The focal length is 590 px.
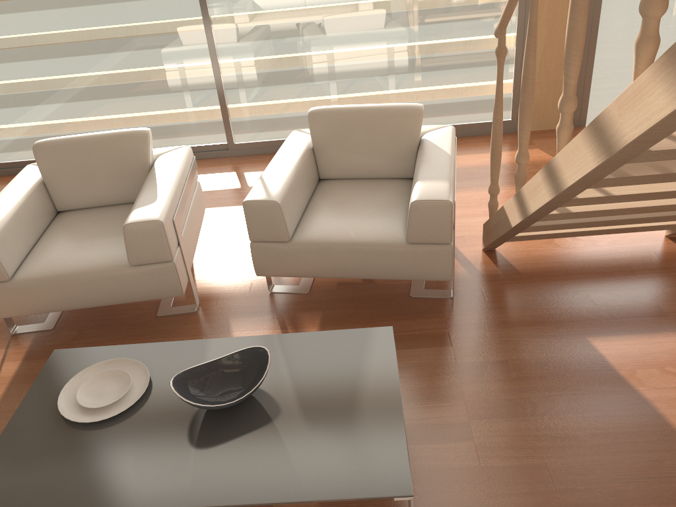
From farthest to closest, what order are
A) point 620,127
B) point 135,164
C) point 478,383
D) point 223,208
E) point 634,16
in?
point 634,16 → point 223,208 → point 135,164 → point 478,383 → point 620,127

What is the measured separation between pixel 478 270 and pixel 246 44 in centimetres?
237

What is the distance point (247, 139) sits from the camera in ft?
14.6

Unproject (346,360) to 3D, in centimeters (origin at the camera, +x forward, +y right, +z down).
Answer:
(198, 3, 36)

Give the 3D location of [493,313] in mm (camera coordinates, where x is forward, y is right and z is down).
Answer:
(2598, 690, 265)

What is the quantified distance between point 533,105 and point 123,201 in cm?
201

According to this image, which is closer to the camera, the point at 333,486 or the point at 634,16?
the point at 333,486

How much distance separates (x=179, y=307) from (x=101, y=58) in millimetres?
2306

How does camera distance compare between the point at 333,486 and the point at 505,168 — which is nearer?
the point at 333,486

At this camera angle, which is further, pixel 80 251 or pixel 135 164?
pixel 135 164

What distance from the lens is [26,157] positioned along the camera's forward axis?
457 cm

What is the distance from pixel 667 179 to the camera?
5.75 ft

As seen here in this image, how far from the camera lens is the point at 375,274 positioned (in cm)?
255

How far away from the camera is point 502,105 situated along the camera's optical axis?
8.48 feet

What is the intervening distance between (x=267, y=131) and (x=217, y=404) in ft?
9.66

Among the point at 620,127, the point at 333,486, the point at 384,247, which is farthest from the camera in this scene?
the point at 384,247

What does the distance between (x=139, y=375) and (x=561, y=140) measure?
1.57m

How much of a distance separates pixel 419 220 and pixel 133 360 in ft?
3.96

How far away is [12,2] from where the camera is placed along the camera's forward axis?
3.98 meters

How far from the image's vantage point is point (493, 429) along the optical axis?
2050 millimetres

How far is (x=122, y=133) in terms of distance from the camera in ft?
9.54

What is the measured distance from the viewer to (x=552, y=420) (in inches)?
81.0

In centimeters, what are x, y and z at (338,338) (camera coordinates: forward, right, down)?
(208, 0, 30)
